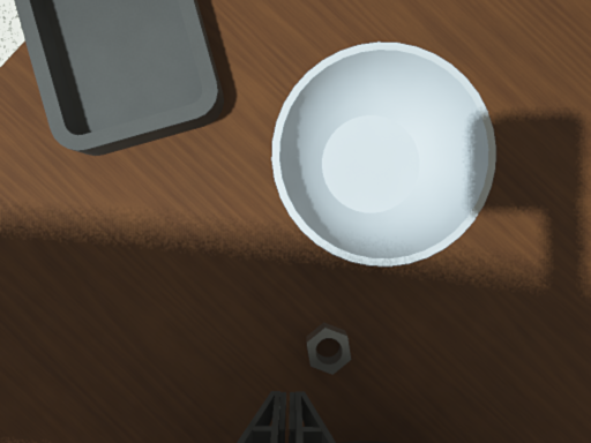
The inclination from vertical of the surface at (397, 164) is 90°.
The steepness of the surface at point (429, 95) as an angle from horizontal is 60°.
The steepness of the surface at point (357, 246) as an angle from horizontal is 68°.
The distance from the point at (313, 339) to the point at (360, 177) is 80 millimeters.
